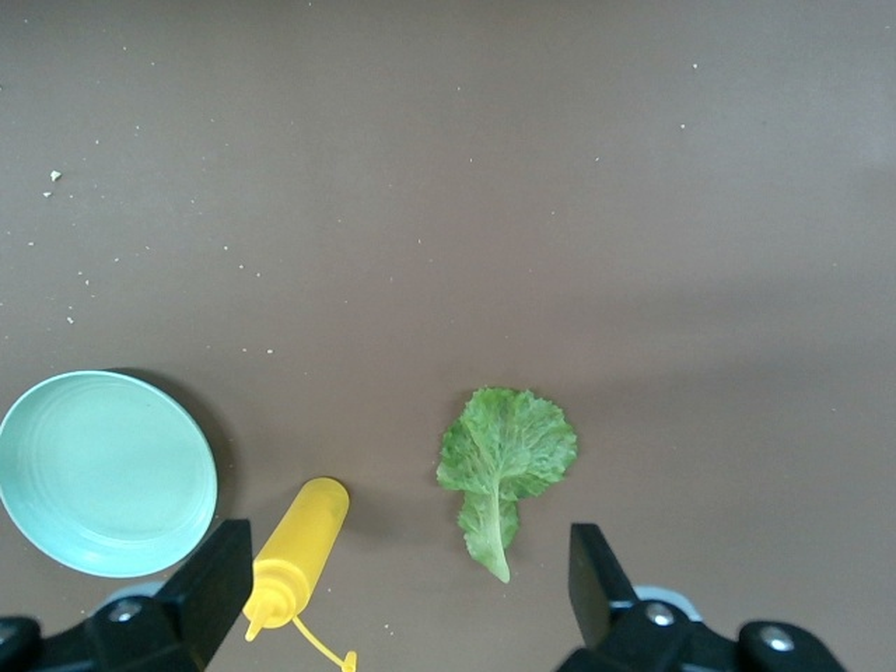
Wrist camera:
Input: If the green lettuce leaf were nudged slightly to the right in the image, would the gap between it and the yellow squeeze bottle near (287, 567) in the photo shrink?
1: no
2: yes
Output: 1
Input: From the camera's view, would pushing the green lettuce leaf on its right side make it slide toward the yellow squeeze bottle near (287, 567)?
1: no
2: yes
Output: 2
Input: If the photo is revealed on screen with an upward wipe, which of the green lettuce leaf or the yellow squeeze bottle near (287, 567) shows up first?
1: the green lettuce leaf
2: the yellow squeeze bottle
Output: 2
